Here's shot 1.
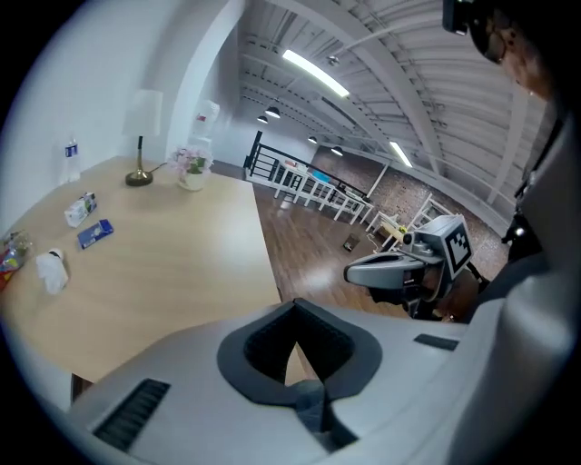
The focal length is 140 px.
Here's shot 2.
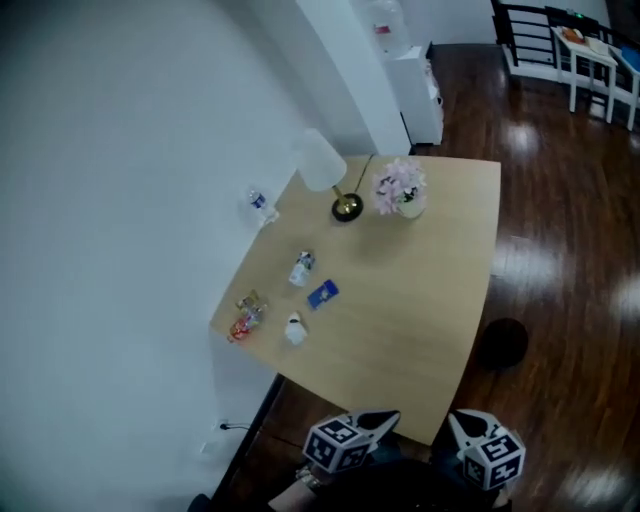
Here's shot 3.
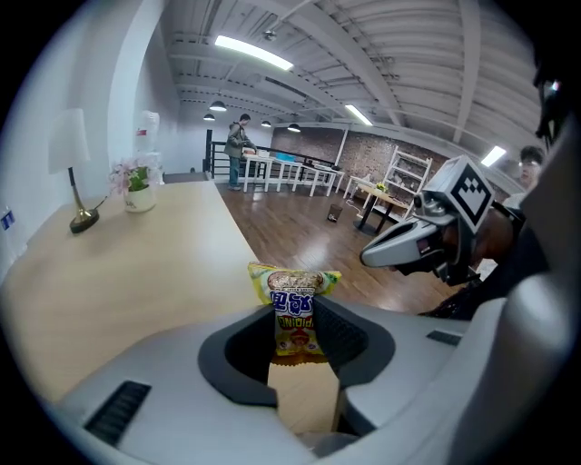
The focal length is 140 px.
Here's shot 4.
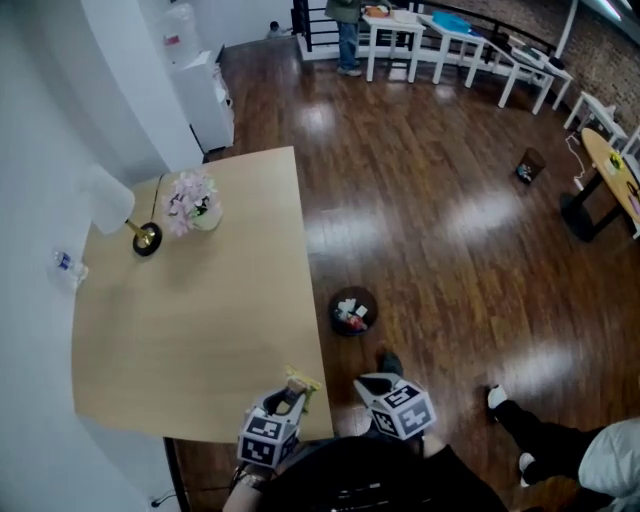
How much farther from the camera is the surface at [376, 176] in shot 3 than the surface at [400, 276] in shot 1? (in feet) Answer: 12.8 ft
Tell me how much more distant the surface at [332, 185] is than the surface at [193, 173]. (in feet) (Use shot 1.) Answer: 9.5 ft
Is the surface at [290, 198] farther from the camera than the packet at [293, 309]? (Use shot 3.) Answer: Yes
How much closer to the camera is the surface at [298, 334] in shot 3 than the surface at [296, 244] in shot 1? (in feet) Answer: 6.0 ft
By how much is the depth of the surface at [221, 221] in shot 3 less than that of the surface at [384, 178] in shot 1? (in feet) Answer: 13.3 ft
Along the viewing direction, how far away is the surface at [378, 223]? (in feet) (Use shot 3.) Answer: 10.0 ft
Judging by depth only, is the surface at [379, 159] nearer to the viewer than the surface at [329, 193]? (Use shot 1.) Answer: No
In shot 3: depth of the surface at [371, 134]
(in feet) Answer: 12.2 ft
